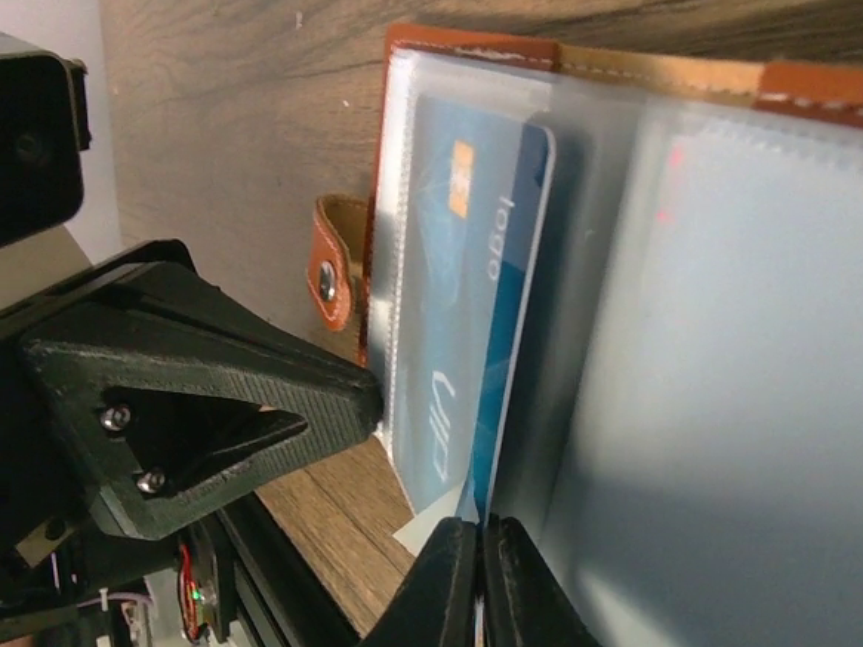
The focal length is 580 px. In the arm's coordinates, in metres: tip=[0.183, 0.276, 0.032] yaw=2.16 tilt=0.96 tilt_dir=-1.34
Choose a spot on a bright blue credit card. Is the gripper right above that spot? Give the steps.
Bright blue credit card: pixel (481, 165)
Going straight down, the gripper lands at: (546, 527)
Offset right in the picture ≈ -0.003 m
Offset up in the picture ≈ 0.062 m
Picture right, in the arm's axes = (cos(yaw), sin(yaw)) = (cos(2.16), sin(2.16)) = (-0.556, 0.831)
Picture up, in the arm's axes = (-sin(yaw), cos(yaw)) = (-0.831, -0.556)
Move = offset right × picture right + offset up × picture up = -0.003 × (-0.556, 0.831) + 0.062 × (-0.831, -0.556) = (-0.050, -0.037) m
Goal = tip + move = (0.183, 0.276) + (-0.050, -0.037) = (0.133, 0.239) m
Distance to move = √((-0.050)² + (-0.037)²) = 0.062 m
Lined up (within 0.02 m)? 0.062 ≥ 0.02, so no
